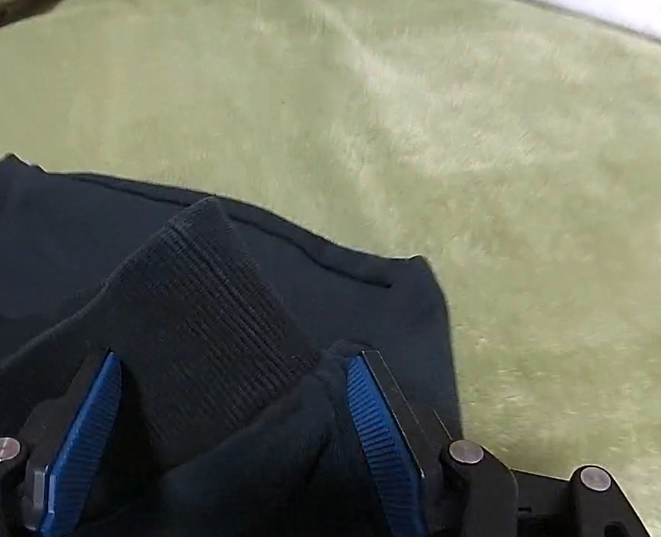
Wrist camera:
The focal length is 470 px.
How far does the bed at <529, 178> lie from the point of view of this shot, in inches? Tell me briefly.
In this image, the depth of the bed at <529, 178> is roughly 7.8 inches.
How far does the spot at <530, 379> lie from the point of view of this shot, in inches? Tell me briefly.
In this image, the depth of the spot at <530, 379> is roughly 5.9 inches.
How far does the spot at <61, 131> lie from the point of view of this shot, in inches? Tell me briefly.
In this image, the depth of the spot at <61, 131> is roughly 9.3 inches.
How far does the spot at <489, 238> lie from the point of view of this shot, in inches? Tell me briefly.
In this image, the depth of the spot at <489, 238> is roughly 7.2 inches.
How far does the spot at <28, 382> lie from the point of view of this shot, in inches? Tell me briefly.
In this image, the depth of the spot at <28, 382> is roughly 4.6 inches.
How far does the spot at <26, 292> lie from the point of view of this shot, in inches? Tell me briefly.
In this image, the depth of the spot at <26, 292> is roughly 6.5 inches.
